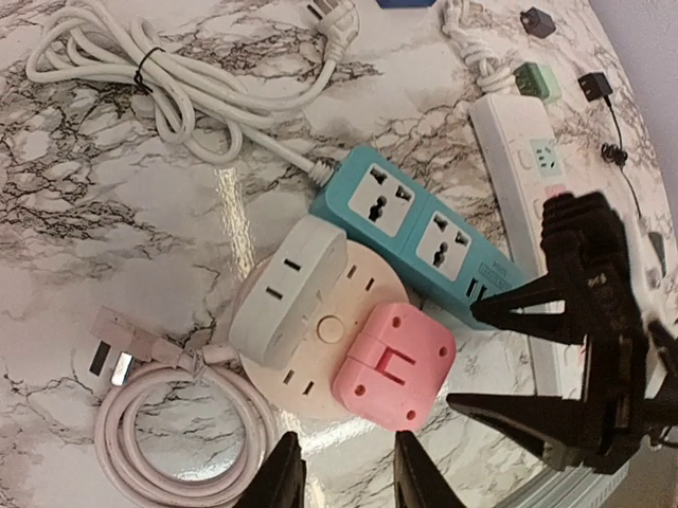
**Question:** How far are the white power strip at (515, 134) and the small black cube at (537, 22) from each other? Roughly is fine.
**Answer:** 0.21 m

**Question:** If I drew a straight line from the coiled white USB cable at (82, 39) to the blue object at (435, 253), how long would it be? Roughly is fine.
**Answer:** 0.28 m

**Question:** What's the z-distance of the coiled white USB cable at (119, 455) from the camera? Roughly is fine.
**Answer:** 0.16 m

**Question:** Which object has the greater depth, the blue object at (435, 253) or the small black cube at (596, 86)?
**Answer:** the small black cube

